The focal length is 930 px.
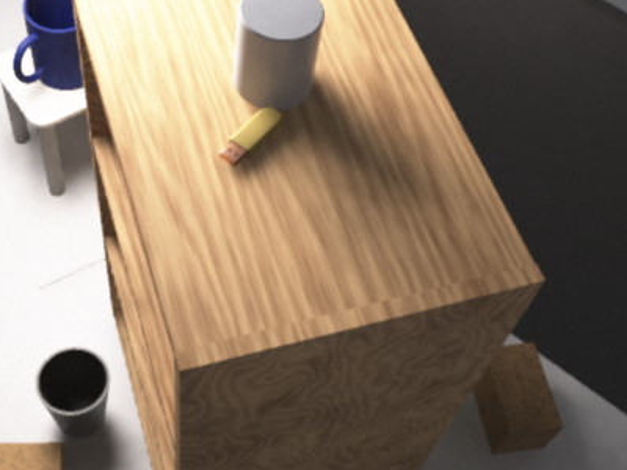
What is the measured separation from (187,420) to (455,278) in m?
0.184

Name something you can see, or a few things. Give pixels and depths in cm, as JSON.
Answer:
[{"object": "cylinder", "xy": [276, 44], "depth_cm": 55.9}]

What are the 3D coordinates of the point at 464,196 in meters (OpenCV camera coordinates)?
(0.095, -0.024, 0.591)

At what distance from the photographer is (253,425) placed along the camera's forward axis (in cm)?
61.1

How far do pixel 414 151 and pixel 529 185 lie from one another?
2.532 feet

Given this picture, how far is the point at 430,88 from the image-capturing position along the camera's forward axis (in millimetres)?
638

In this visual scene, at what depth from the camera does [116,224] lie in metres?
0.732

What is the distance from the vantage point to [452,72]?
1.290 m

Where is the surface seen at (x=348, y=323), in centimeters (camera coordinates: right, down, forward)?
(2.0, 5.0, 53.1)

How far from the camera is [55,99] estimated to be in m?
1.025

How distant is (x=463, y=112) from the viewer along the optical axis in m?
1.327

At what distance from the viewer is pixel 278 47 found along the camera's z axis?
56.1 cm

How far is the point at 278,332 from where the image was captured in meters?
0.522
